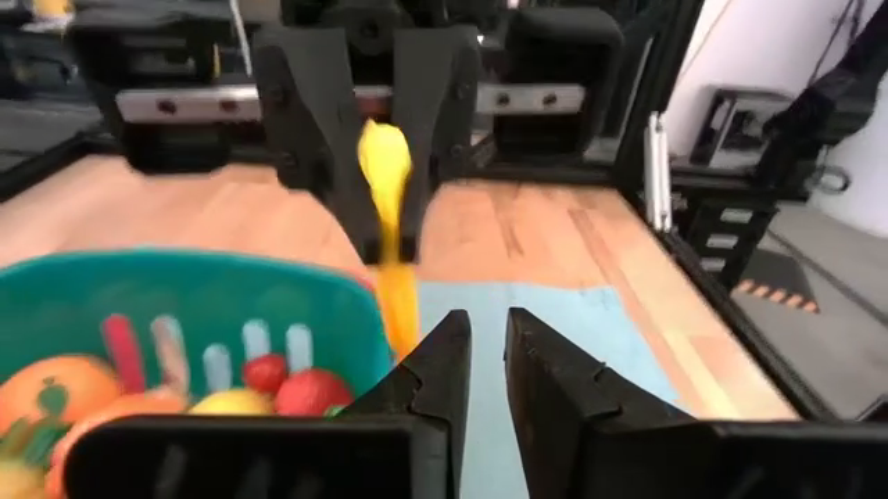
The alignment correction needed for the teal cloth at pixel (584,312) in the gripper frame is 4.3 in right and 5.1 in down.
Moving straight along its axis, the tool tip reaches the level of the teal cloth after 10.3 in.
